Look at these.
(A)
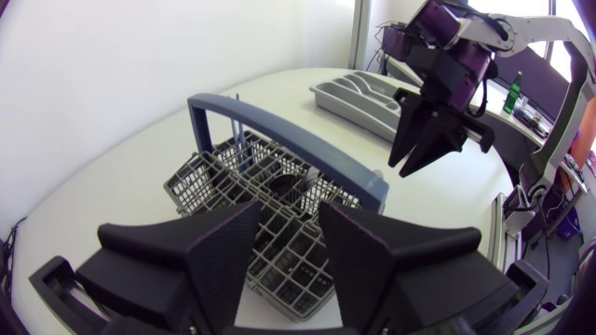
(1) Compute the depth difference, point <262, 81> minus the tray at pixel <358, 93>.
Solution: ~7.9 in
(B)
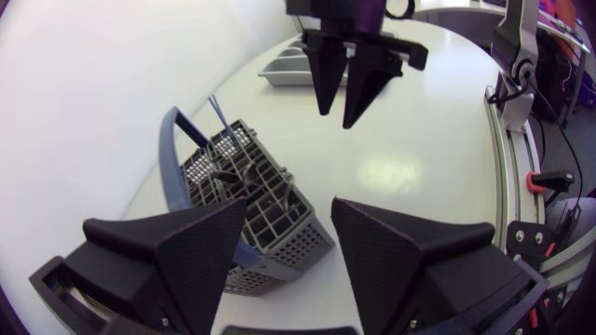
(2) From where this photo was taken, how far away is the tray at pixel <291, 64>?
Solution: ~23.3 in
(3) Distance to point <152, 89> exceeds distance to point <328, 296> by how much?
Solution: ~15.0 in
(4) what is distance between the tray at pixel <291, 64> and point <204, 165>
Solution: ~16.8 in
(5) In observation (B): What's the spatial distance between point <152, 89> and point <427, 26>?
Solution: ~39.4 in
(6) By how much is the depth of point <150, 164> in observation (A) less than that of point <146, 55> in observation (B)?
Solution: 5.2 in
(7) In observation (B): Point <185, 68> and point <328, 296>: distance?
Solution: ~32.3 in
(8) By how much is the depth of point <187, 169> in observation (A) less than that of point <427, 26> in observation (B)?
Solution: 11.2 in
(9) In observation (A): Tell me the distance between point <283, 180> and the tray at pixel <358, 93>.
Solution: ~17.2 in
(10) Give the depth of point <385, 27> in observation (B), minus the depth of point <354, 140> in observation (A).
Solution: 5.3 in
